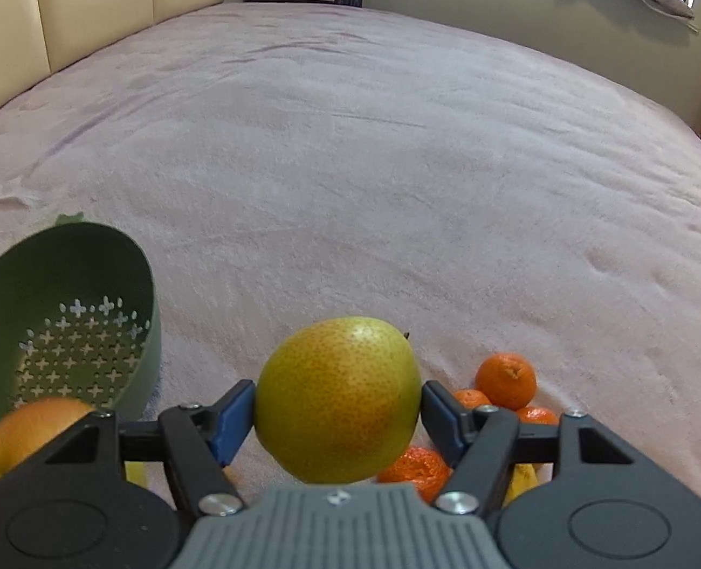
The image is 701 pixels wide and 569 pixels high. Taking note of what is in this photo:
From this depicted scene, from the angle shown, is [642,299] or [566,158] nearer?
[642,299]

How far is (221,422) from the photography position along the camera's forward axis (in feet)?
0.323

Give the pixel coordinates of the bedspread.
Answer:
(400, 172)

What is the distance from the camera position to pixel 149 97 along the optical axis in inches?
25.02

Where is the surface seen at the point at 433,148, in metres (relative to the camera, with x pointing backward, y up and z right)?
(-0.543, 0.191, 0.117)

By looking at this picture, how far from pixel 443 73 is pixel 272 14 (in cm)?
74.3

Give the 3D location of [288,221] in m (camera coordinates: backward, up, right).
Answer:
(-0.414, 0.065, -0.064)

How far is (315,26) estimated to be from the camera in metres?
1.020

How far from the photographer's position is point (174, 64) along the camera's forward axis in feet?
2.519

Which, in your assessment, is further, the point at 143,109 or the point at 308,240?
the point at 143,109

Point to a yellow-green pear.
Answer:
(338,399)

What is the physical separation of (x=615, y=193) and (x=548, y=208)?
177 millimetres

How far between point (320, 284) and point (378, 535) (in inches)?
12.40

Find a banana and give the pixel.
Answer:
(521, 479)

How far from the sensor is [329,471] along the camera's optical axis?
0.384ft

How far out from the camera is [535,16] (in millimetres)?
1558

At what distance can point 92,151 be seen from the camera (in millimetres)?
504

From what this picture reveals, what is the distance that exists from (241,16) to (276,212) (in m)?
1.115

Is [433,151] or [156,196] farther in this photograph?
[433,151]

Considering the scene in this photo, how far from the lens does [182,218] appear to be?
408 millimetres

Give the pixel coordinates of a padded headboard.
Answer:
(22, 11)
